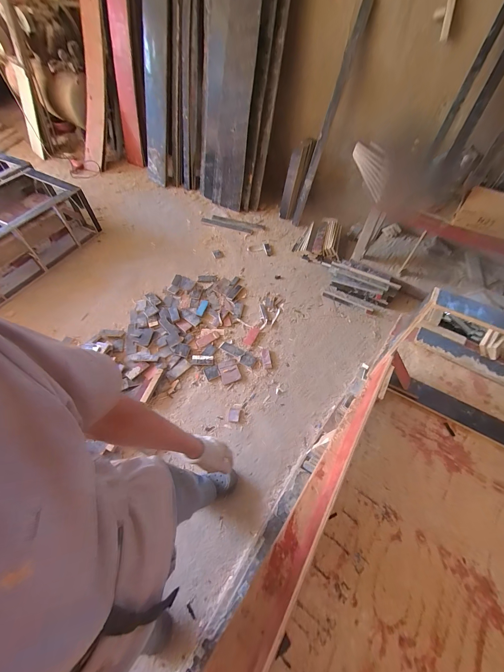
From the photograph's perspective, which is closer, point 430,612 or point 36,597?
point 36,597

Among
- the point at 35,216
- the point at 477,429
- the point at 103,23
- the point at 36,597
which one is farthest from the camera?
the point at 35,216

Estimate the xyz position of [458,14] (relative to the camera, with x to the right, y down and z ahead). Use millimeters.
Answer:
(1153, -1797, 1488)

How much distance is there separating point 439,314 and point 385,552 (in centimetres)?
85.3

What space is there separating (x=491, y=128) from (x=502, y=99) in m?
0.125

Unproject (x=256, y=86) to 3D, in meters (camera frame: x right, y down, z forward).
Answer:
(0.030, -1.804, 1.926)

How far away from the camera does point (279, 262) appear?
2.258 metres

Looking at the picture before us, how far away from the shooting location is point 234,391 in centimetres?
162.4

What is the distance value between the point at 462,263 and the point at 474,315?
6.301 ft

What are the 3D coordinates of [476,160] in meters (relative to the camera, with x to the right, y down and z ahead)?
(1.313, -1.027, 1.560)

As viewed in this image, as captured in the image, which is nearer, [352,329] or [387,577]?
[387,577]

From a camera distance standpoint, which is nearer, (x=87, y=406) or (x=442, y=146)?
(x=87, y=406)

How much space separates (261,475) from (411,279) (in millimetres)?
1741

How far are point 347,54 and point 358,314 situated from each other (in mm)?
1820

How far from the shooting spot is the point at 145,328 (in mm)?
1812

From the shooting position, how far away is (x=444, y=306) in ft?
2.031

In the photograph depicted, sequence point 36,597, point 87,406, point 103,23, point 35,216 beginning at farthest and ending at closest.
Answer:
1. point 35,216
2. point 103,23
3. point 87,406
4. point 36,597

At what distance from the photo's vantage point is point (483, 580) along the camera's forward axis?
0.645 m

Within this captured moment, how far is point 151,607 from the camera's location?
0.413 metres

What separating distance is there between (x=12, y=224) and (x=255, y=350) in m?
1.850

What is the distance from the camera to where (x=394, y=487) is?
0.771 m

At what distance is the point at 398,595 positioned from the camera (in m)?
0.639

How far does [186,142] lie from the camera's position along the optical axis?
2.367 meters
